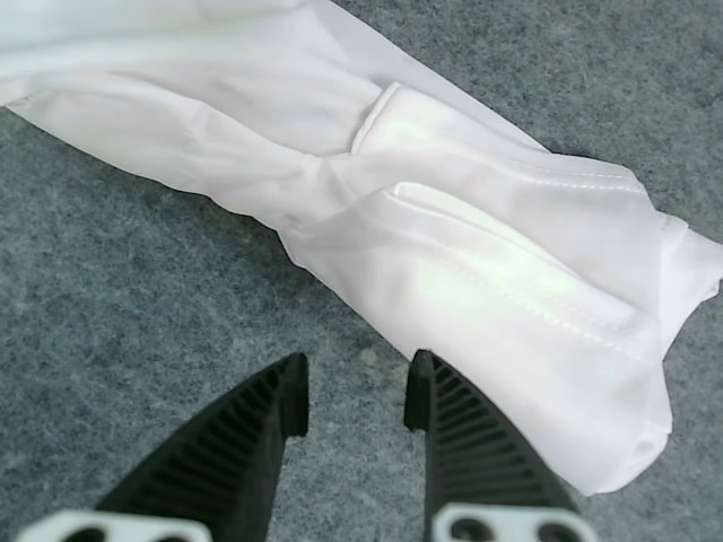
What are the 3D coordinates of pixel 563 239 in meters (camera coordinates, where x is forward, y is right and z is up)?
(0.188, 0.076, 0.009)

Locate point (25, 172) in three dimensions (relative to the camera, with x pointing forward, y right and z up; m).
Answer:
(0.183, -0.116, 0.033)

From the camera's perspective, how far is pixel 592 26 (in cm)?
23.2

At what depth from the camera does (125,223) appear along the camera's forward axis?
0.600 feet

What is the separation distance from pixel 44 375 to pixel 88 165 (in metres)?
0.07

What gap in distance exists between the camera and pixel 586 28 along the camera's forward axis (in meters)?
0.23

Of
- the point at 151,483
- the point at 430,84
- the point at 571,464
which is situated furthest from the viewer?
the point at 430,84

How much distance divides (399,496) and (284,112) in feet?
0.46

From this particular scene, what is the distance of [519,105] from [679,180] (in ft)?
0.25

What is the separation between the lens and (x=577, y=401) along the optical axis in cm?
14.6

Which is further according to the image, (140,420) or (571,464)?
(140,420)

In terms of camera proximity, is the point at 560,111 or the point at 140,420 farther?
the point at 560,111

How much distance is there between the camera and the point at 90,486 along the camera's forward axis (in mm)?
165

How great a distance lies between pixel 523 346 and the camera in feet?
0.48

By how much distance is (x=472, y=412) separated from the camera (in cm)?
10.3

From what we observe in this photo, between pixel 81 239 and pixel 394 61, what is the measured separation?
0.13m

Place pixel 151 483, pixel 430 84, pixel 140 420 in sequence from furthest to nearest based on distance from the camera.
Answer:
pixel 430 84
pixel 140 420
pixel 151 483

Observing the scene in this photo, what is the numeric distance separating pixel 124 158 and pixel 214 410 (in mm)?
111

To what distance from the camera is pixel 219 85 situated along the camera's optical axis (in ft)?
0.62

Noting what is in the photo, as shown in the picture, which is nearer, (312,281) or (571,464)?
(571,464)

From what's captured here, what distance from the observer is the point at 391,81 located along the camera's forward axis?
197mm

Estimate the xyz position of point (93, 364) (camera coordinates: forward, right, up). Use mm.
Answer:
(172, -87, -33)

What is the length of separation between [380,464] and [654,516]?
0.340 feet
